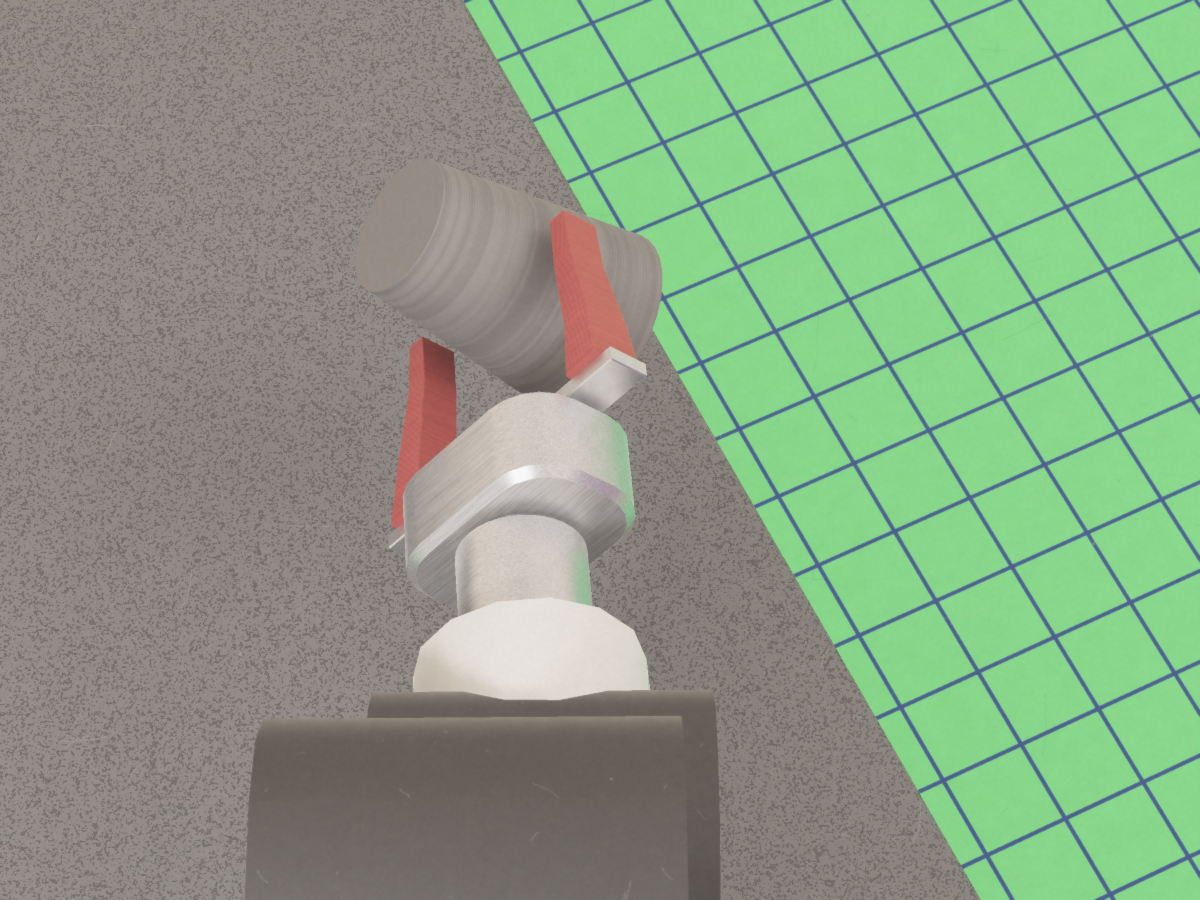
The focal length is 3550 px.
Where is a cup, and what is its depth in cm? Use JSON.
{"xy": [492, 270], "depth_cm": 122.7}
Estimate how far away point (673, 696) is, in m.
1.099
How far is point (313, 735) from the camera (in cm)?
88.6
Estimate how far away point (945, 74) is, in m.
2.238
